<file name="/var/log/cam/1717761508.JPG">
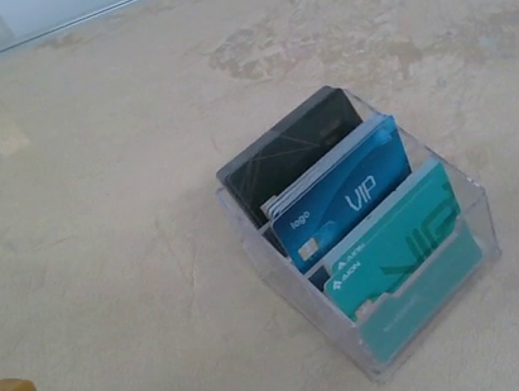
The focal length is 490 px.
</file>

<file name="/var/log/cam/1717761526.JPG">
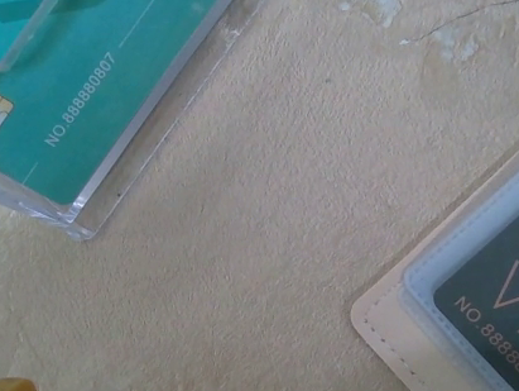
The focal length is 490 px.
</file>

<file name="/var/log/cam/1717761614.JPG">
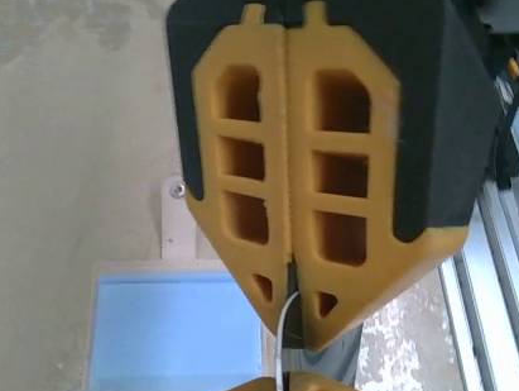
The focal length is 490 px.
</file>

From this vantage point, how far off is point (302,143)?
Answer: about 84 millimetres
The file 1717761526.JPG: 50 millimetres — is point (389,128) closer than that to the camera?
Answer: nope
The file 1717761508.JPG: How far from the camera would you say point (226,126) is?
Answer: about 388 millimetres
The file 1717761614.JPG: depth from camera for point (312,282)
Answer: about 92 millimetres
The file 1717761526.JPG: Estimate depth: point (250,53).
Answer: about 134 millimetres
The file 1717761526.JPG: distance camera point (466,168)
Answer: about 111 millimetres
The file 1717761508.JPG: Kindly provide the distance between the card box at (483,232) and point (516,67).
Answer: about 168 millimetres
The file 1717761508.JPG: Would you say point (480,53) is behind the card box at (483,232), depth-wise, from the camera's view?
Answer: yep
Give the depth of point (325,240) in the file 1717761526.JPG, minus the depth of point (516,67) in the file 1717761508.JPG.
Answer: -243 millimetres
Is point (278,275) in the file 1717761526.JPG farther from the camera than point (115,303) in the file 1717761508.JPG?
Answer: nope
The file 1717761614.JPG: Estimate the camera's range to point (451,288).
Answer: about 321 millimetres
